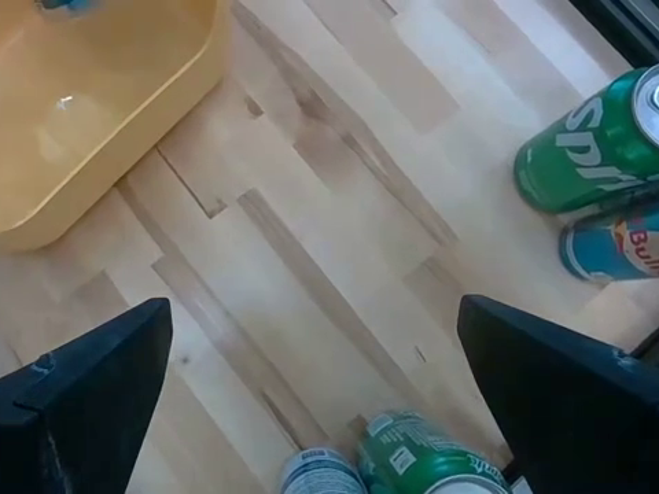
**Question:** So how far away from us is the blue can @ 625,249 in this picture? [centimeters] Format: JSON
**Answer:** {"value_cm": 30.1}

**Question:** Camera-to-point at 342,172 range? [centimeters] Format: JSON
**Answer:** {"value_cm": 35.8}

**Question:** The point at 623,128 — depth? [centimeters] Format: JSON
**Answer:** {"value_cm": 26.0}

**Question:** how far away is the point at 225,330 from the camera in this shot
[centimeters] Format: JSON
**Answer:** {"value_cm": 33.0}

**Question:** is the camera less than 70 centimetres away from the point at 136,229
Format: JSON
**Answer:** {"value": true}

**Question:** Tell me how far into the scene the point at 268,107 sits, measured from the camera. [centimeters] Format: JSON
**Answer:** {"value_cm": 35.8}

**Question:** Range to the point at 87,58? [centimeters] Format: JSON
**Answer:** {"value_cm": 34.0}

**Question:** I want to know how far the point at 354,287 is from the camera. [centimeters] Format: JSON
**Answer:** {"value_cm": 34.6}

